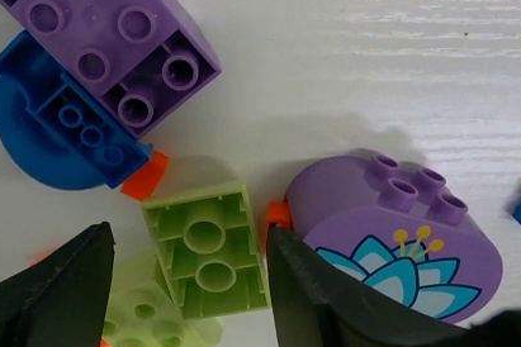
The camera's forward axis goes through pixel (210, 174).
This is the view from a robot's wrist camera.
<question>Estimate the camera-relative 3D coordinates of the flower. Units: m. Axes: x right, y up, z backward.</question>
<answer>(0.054, -0.028, -0.141)</answer>
